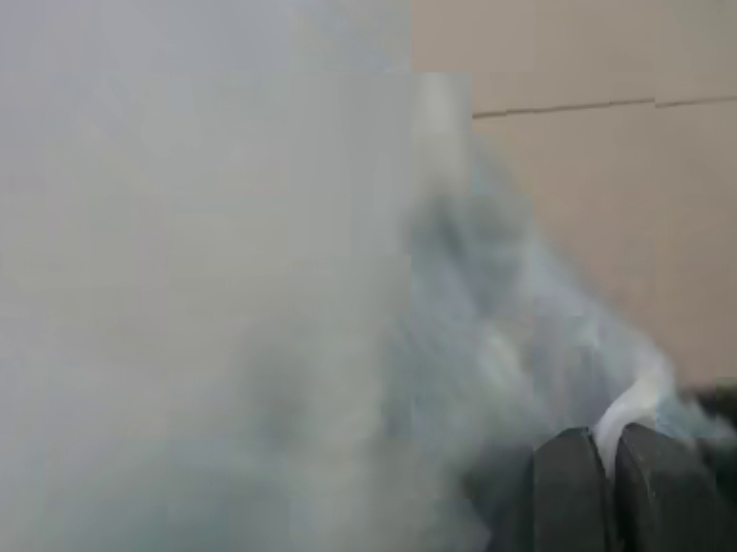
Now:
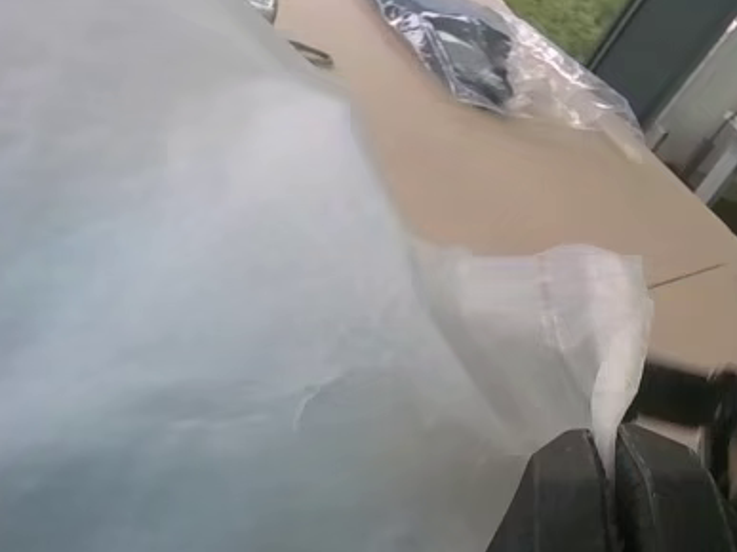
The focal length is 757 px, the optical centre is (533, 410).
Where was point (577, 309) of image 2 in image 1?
moved
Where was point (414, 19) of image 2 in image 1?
out of view
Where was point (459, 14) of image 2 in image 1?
out of view
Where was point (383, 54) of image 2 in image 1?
out of view
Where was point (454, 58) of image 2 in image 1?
out of view
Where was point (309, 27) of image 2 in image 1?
out of view
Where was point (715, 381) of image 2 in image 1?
moved
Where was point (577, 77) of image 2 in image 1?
out of view
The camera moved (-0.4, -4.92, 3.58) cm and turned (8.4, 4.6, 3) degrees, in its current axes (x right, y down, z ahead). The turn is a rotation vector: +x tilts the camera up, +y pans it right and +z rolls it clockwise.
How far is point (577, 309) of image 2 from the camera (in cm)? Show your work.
Match in image 1: it moved, so can't triangulate
Depth by eye ≈ 10.8 cm
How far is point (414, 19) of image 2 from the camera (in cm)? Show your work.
Match in image 1: out of view, so can't triangulate
Depth by eye ≈ 46.9 cm
